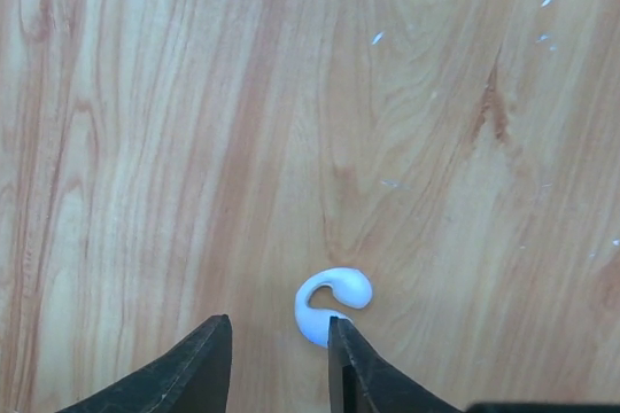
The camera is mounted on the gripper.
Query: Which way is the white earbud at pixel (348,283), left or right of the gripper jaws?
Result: Right.
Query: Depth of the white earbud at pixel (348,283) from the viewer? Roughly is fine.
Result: Approximately 0.17 m.
